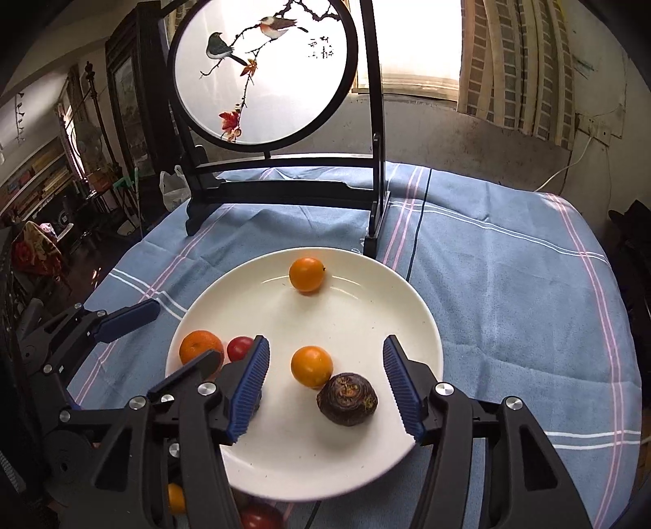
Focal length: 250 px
Query: Who's closer to the camera, point [181, 242] or the yellow tomato at pixel [312, 366]?
(A) the yellow tomato at pixel [312, 366]
(B) point [181, 242]
Result: A
Query: What's the depth of point [360, 145] in this frame?
(A) 68 inches
(B) 37 inches
Result: B
Query: Need to know the nearer one: point [433, 213] or point [297, 250].
(A) point [297, 250]
(B) point [433, 213]
Result: A
Query: I'd like the distance from the camera to point [293, 416].
(A) 33 inches
(B) 7 inches
(C) 16 inches
Result: B
Query: Depth to point [195, 103], please.
(A) 11 inches
(B) 6 inches
Result: A
